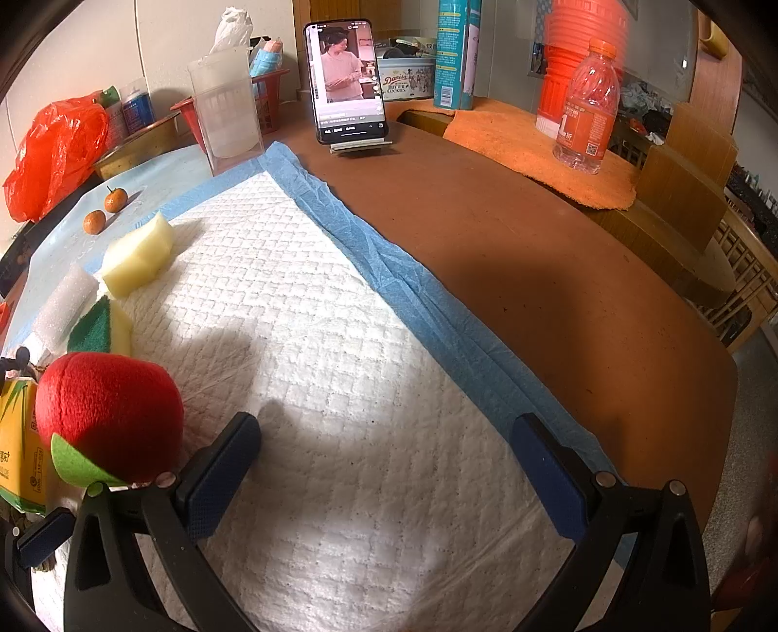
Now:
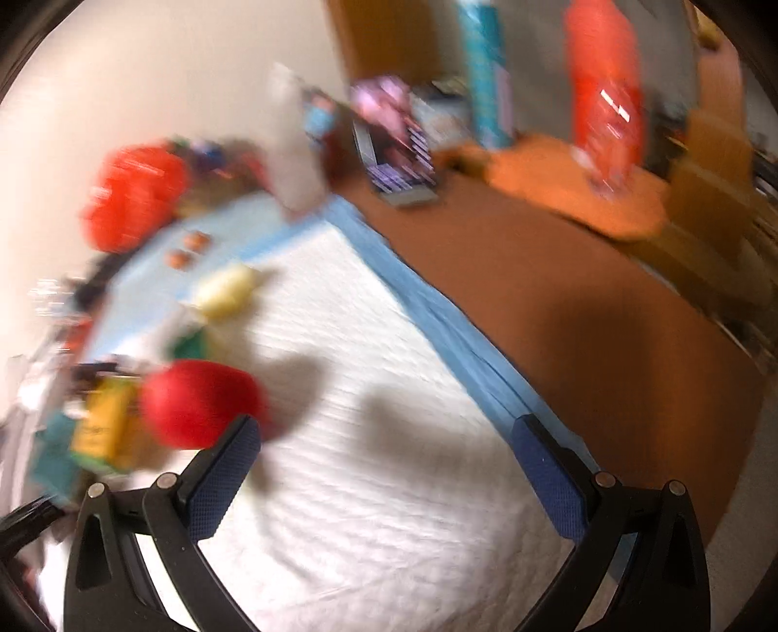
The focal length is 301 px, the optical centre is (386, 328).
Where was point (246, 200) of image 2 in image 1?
[175, 152]
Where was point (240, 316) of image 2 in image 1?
[154, 284]
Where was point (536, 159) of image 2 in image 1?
[498, 121]
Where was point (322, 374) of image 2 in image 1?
[256, 358]
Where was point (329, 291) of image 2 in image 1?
[262, 248]
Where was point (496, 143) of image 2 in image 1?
[455, 100]
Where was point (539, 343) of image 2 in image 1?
[532, 318]
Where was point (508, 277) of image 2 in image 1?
[485, 237]
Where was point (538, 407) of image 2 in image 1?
[541, 397]
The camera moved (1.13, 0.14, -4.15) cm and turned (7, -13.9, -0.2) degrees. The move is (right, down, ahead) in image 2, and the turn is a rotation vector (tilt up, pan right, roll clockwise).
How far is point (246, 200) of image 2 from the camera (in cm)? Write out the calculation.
Match in image 1: (175, 152)
Lens distortion: too large to triangulate
Estimated depth ≈ 46.9 cm
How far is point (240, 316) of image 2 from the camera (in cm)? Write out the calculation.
Match in image 1: (154, 284)
Lens distortion: too large to triangulate
Estimated depth ≈ 22.3 cm
